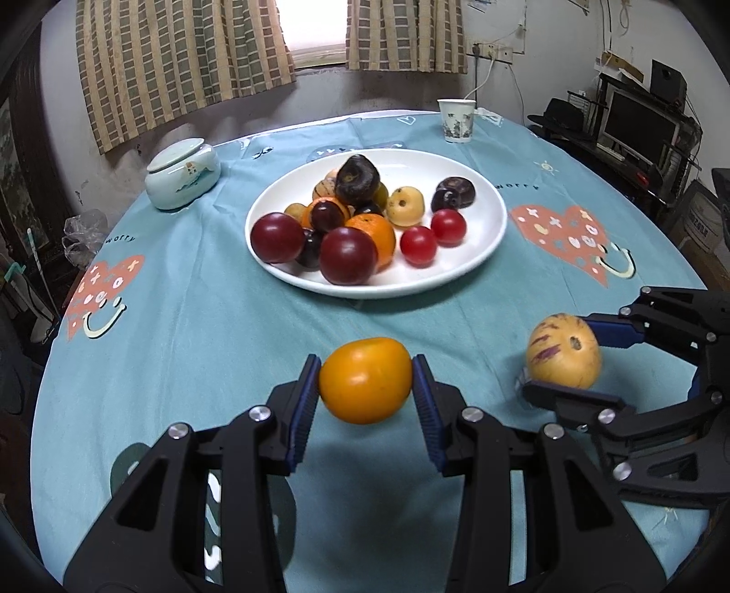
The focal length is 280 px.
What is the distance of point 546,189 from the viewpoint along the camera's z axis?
0.322m

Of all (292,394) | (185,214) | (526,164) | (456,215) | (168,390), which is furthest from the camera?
(526,164)

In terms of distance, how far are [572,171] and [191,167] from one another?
62.3cm

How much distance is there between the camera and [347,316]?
0.663ft

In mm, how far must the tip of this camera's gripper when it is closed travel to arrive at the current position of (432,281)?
76

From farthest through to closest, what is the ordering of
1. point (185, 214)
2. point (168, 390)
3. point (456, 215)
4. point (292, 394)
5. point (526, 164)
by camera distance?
point (526, 164) → point (185, 214) → point (456, 215) → point (168, 390) → point (292, 394)

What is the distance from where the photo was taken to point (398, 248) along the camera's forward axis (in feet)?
0.807

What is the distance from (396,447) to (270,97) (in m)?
1.148

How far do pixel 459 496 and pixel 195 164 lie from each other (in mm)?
478

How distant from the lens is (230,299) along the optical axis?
221 mm

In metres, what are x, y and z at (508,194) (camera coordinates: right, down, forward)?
(0.187, -0.123, 0.317)

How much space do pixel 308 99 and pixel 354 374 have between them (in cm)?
111.7

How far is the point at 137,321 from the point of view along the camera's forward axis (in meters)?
0.206

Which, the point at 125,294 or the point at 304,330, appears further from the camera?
the point at 125,294

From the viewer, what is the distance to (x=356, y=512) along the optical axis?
114mm

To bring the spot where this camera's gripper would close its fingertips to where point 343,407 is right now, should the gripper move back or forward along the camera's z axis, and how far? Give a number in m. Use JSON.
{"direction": "back", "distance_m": 0.031}

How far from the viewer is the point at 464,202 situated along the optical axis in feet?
0.899

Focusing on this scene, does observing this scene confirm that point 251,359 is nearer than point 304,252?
Yes

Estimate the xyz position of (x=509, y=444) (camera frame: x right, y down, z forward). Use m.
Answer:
(0.044, 0.047, 0.067)

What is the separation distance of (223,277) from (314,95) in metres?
0.979

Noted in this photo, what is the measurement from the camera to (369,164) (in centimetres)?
23.1

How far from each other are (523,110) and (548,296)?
133.8 cm

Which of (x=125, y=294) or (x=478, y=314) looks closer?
(x=478, y=314)

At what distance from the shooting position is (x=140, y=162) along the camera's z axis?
2.719 feet

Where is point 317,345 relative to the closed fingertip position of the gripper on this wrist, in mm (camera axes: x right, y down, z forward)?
(-33, 4, 59)

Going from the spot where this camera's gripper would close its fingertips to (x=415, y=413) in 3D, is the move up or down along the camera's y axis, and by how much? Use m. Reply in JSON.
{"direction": "down", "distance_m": 0.039}

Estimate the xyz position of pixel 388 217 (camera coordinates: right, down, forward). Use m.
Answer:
(0.022, -0.067, 0.257)
